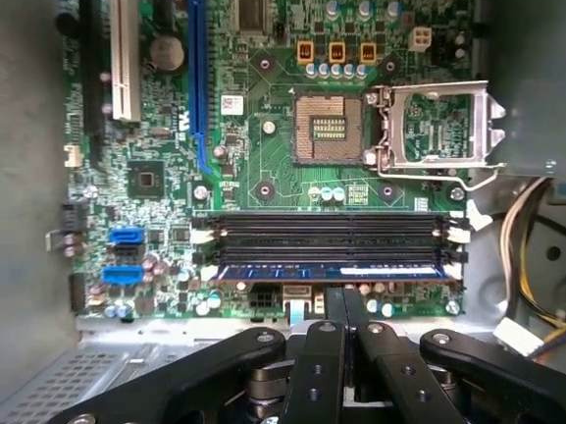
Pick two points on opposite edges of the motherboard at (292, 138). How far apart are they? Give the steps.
True span ≈ 24.0 cm
Edge pixels: (66, 138), (479, 138)
Span in the image = 479 - 66 = 413 px
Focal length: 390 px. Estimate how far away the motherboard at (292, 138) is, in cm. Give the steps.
Distance from the camera = focal length · true span / span in the image = 390 · 24.0 / 413 = 22.7 cm
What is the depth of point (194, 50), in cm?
22.1
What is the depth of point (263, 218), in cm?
23.2
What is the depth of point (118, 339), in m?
0.251
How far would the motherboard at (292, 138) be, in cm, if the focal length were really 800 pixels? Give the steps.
Distance from the camera = focal length · true span / span in the image = 800 · 24.0 / 413 = 46.5 cm
